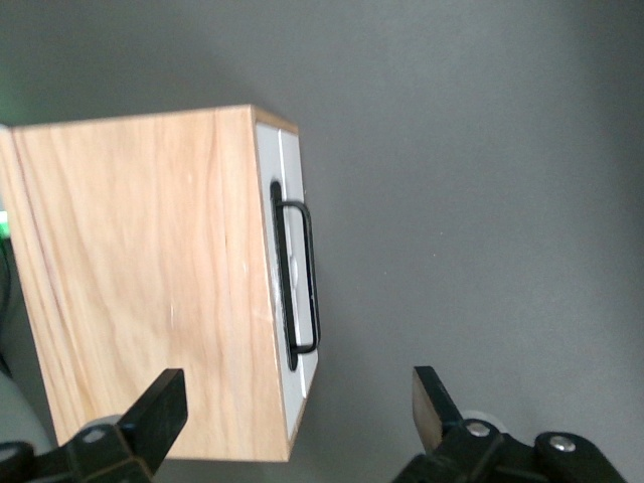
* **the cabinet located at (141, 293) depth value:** 37 centimetres
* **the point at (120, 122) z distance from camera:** 34 centimetres
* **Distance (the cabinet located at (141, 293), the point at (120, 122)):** 16 centimetres
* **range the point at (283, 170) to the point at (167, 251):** 15 centimetres
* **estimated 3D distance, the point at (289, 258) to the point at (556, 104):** 39 centimetres
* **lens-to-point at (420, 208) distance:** 53 centimetres
